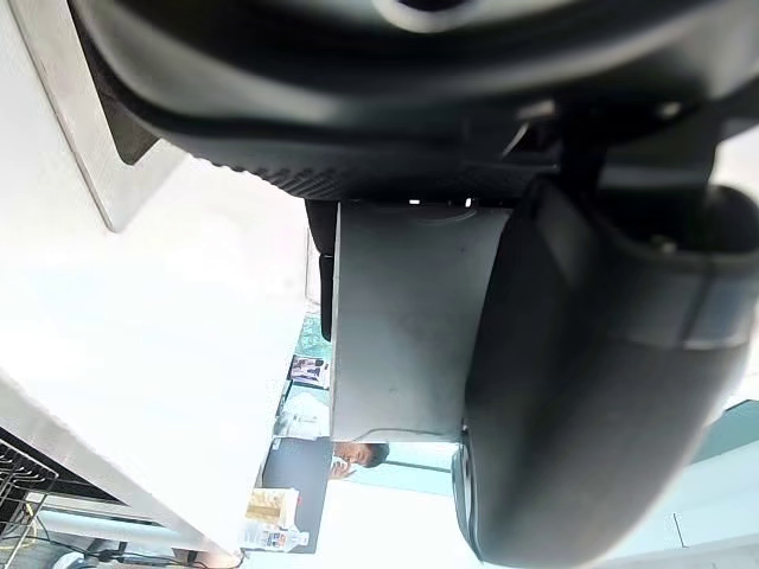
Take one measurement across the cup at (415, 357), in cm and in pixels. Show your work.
True size ≈ 6.0 cm
Edge pixels: (412, 440), (422, 206)
Size in the image = √((422 - 412)² + (440 - 206)²) = 234 px
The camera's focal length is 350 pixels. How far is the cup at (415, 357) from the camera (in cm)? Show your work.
Depth = focal length · true size / size in the image = 350 · 6.0 / 234 = 9.0 cm
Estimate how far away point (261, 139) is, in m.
0.05
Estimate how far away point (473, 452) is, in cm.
7.9
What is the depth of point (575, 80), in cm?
4.2
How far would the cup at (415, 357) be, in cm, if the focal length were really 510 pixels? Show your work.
Depth = focal length · true size / size in the image = 510 · 6.0 / 234 = 13.1 cm
